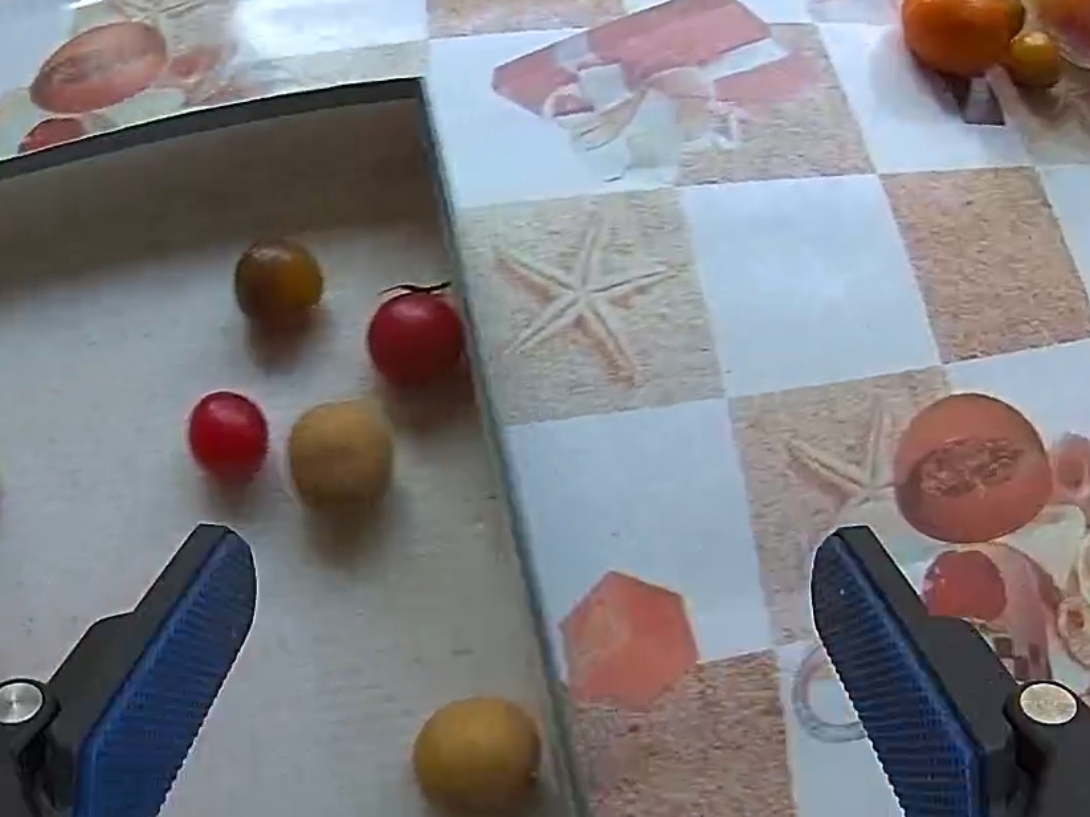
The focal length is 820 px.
camera-nearest of the shallow grey-rimmed tray and the red tomato = red tomato
the red tomato width estimate (millimeters) = 23
d(the brown fruit at (477, 754), the red tomato at (415, 333)) (millimeters) = 94
